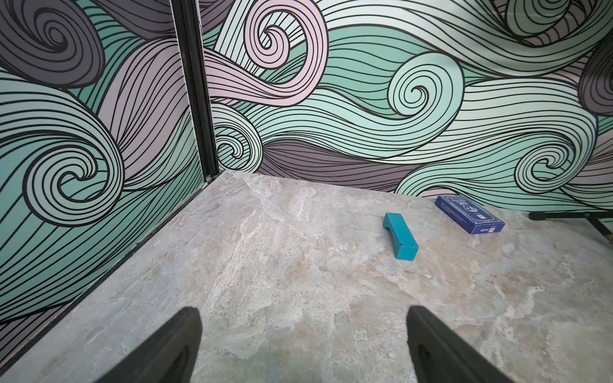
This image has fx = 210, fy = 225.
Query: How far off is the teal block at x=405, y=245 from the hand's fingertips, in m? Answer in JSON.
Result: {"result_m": 0.244}
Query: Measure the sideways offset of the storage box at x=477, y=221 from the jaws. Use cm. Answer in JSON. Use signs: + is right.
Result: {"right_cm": 29.3}
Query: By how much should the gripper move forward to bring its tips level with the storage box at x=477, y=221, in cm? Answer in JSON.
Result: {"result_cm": 23.9}
